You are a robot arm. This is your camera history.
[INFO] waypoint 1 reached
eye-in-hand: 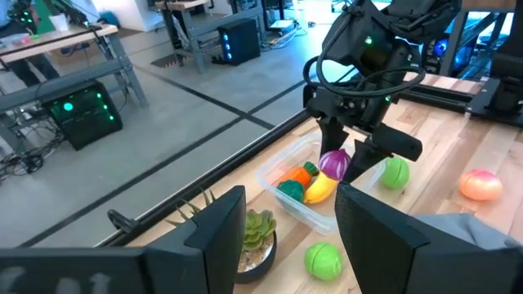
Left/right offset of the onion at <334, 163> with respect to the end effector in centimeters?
9.3 cm right
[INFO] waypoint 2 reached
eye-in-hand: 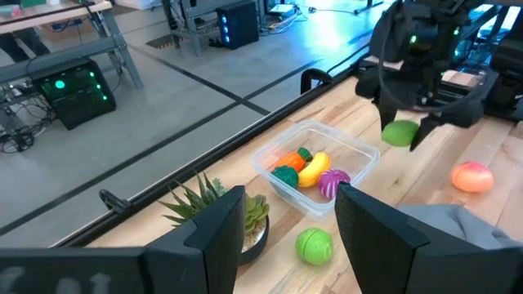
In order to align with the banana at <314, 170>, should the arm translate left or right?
right
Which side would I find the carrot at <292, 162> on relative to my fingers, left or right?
right
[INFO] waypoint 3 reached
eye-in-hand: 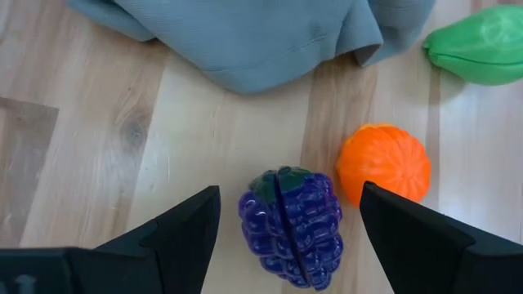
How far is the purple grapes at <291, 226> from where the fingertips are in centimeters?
~1.4 cm
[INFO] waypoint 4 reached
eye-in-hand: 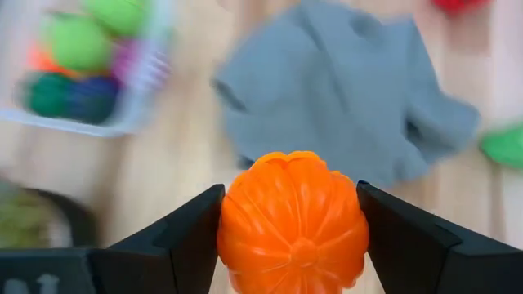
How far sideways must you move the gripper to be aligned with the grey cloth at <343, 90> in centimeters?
5.1 cm right
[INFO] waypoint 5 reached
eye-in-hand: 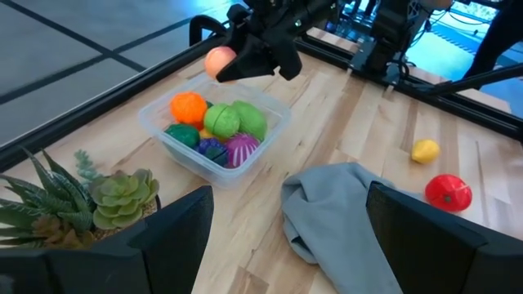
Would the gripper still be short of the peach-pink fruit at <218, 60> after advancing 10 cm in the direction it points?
yes
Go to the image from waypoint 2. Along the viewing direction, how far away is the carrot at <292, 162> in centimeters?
~48.7 cm
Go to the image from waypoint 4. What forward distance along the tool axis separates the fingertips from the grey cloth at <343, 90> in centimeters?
~11.3 cm
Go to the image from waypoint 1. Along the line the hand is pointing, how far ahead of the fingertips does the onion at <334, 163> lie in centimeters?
~26.4 cm
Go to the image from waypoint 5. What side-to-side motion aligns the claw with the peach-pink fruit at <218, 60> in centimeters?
7.4 cm left
